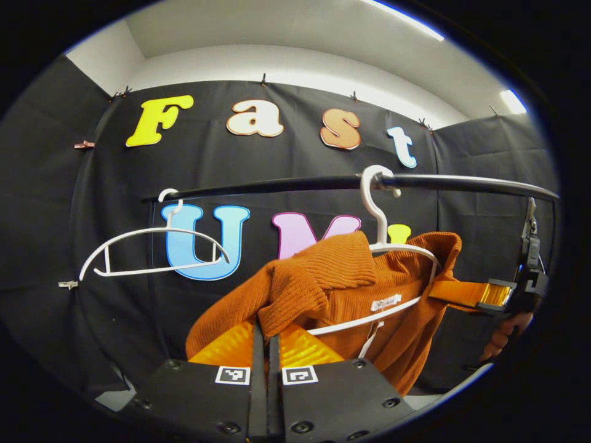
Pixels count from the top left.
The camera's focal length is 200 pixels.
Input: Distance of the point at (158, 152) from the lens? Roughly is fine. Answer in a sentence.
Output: Its depth is about 618 mm.
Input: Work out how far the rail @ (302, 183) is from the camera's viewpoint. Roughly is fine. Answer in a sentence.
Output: Its depth is about 231 mm.
